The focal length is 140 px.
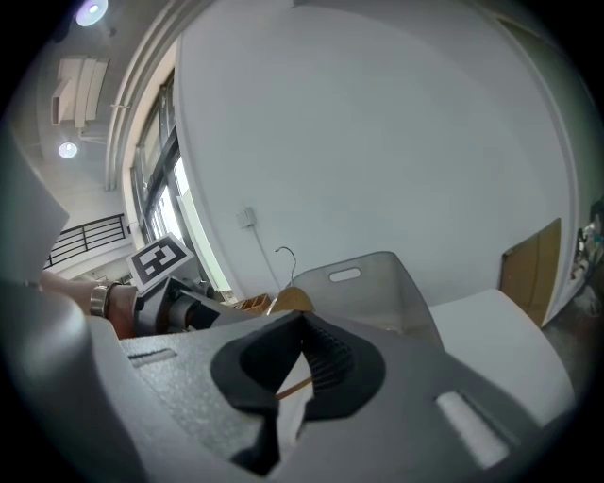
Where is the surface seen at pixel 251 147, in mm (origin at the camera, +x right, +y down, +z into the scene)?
(-232, -426, 556)

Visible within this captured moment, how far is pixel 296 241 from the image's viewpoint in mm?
598

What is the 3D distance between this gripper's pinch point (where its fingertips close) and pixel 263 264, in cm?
62.9

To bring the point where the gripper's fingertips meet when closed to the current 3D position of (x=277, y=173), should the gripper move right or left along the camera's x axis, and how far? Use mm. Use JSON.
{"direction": "left", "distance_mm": 95}

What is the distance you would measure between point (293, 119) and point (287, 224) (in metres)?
0.431

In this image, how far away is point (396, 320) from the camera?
31.5 cm

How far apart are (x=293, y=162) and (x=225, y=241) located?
575mm

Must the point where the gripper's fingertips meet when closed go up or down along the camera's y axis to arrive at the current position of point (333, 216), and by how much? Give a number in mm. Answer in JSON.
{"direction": "up", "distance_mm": 146}

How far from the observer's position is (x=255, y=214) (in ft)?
2.106

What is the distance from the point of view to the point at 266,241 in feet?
2.157

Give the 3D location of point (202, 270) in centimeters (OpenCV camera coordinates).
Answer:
(-119.5, 34.3, 147.5)

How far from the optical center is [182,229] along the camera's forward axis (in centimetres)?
142.3

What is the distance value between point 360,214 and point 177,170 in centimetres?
216.8

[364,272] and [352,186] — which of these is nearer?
[364,272]

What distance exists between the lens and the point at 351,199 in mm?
476

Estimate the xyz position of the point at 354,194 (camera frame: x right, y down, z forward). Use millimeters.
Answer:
(180, -164, 468)

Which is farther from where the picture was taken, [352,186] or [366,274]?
[352,186]

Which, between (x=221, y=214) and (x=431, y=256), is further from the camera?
(x=221, y=214)

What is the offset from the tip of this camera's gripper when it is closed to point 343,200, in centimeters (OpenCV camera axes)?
(15.1, -20.0, 38.1)

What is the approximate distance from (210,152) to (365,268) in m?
0.939

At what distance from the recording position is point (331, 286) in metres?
0.378

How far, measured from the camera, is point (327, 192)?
1.643 ft

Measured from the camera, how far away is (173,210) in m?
1.389

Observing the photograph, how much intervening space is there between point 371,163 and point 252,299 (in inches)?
32.96

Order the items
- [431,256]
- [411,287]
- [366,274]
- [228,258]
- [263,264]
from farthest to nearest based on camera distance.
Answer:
[228,258], [263,264], [431,256], [366,274], [411,287]

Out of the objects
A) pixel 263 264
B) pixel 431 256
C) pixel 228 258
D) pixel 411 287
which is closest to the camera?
pixel 411 287

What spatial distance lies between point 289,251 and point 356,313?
14.56 inches
